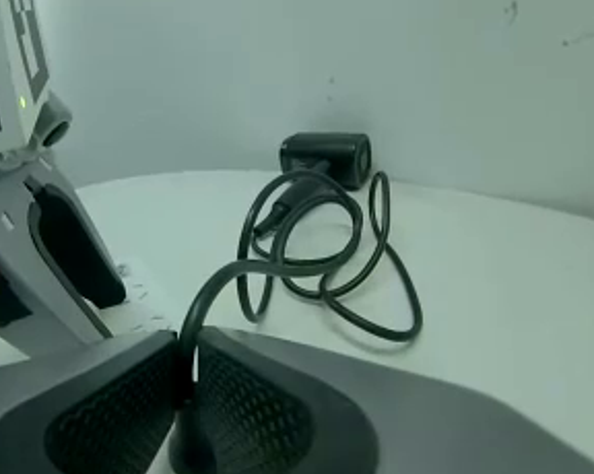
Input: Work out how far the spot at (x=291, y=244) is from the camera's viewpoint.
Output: 31.4 centimetres
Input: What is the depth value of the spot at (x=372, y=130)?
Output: 43.5 centimetres
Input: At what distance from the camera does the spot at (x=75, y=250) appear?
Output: 16.3 centimetres
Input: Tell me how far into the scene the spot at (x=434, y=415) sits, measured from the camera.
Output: 6.9 centimetres
